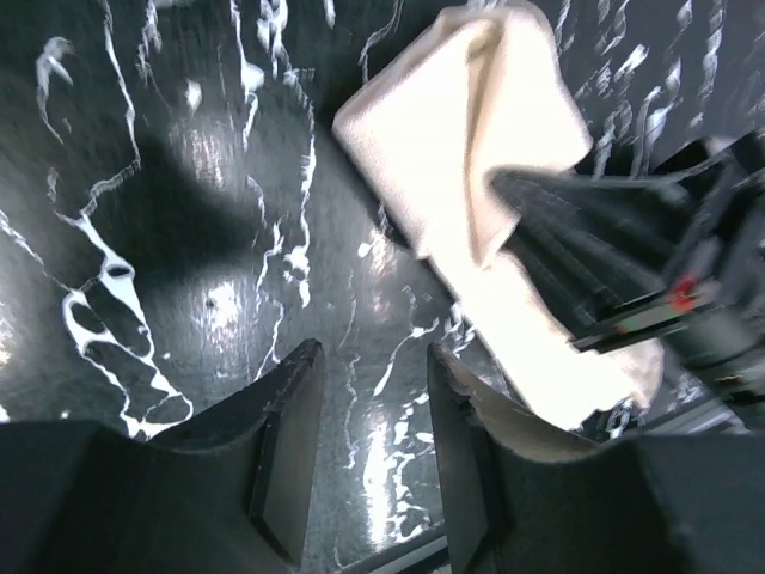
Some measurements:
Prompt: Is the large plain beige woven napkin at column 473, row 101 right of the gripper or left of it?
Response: right

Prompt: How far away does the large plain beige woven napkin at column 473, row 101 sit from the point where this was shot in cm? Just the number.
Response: 18.9

